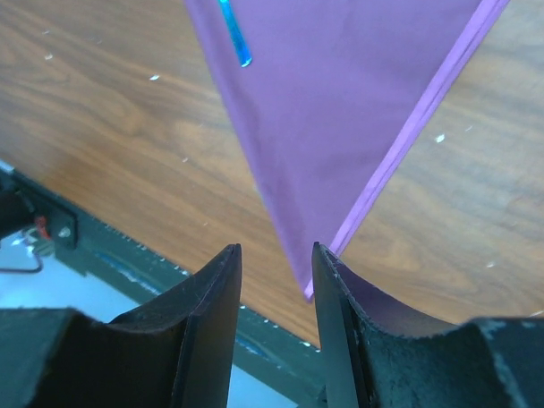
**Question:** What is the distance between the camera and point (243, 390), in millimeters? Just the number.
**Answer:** 519

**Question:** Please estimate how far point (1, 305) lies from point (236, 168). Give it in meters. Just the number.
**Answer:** 0.709

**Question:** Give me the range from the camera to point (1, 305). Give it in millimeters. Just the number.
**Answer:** 750

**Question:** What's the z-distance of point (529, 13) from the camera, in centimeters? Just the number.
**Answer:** 22.1

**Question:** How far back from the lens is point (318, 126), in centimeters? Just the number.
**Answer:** 30.9

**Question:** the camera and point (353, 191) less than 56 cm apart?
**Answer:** yes

